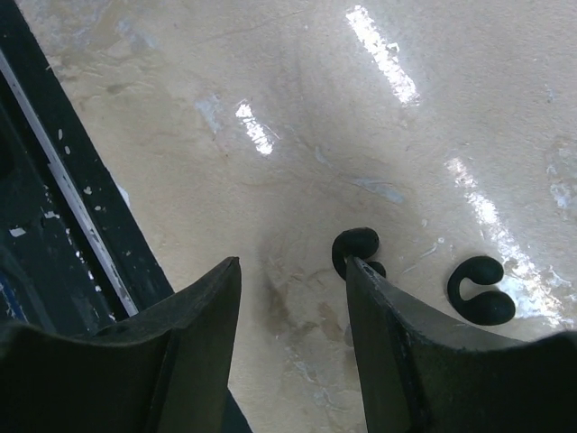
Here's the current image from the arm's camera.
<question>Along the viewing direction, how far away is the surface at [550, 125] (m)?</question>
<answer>0.135 meters</answer>
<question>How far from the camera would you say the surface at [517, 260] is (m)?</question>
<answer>0.141 meters</answer>
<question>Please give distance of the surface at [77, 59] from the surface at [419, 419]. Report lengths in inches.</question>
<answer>9.3 inches</answer>
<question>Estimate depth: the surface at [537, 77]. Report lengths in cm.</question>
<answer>13.5 centimeters</answer>
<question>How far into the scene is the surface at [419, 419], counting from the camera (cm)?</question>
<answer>6.8 centimeters</answer>
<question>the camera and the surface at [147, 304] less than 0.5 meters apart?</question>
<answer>yes</answer>
